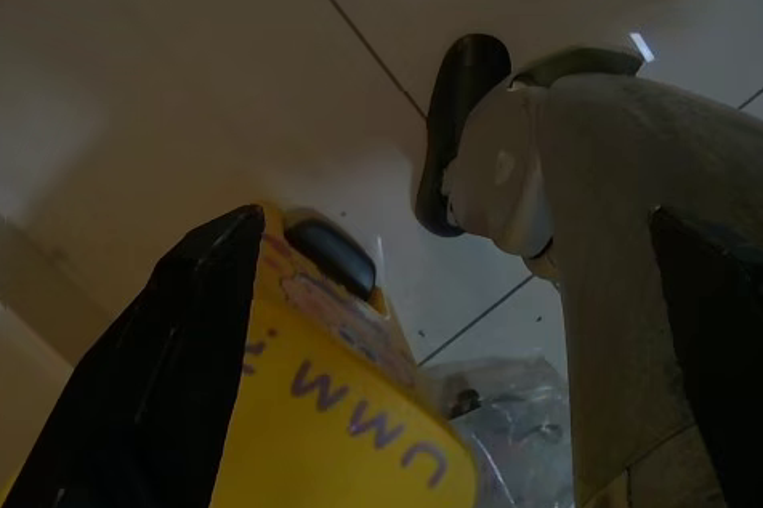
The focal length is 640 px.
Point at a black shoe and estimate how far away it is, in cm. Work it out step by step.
Pixel: (475, 64)
Opposite edges: (427, 228), (485, 35)
Apparent span = sqrt((485 - 427)^2 + (228 - 35)^2) = 202 px
True span ≈ 18.7 cm
Depth = focal length * true span / apparent span = 640 * 18.7 / 202 = 59.2 cm
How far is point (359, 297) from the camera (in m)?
0.58
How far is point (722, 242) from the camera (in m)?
0.09
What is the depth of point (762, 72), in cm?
62.6
